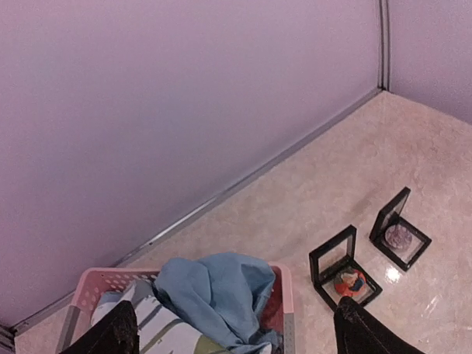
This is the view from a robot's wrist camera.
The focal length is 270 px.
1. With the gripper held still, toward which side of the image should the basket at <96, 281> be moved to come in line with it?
Right.
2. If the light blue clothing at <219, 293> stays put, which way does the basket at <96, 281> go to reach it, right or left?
Right.
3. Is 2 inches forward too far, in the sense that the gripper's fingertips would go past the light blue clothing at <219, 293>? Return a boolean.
False
